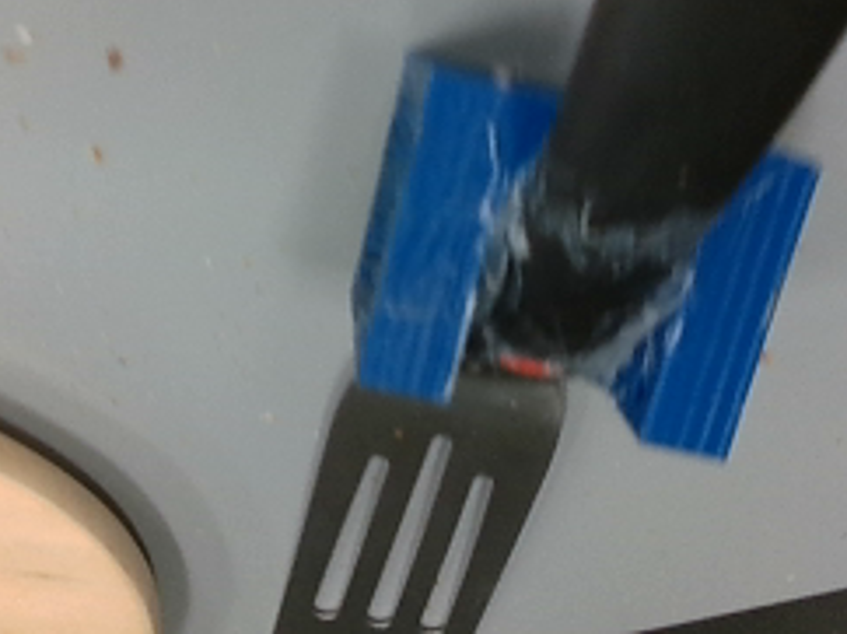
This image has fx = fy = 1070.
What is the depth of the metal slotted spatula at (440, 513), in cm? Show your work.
Real size ≈ 4.2 cm
Endpoints: (319, 480), (518, 535)
Size in pixels = √((518 - 319)² + (535 - 480)²) = 206 px
Distance = focal length · real size / size in pixels = 1070 · 4.2 / 206 = 21.8 cm
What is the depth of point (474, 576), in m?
0.22
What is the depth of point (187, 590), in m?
0.23
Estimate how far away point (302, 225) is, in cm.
18.1
